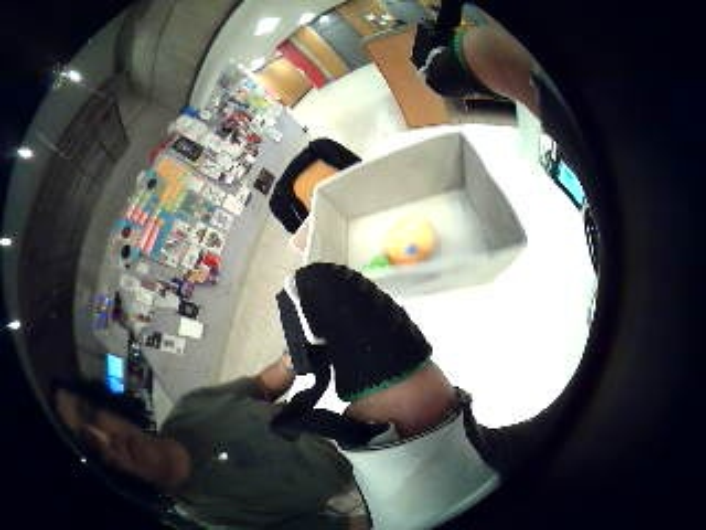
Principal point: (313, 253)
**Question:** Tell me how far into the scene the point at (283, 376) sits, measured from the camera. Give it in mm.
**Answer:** 351

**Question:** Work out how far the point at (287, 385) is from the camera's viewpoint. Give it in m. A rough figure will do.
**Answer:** 0.35

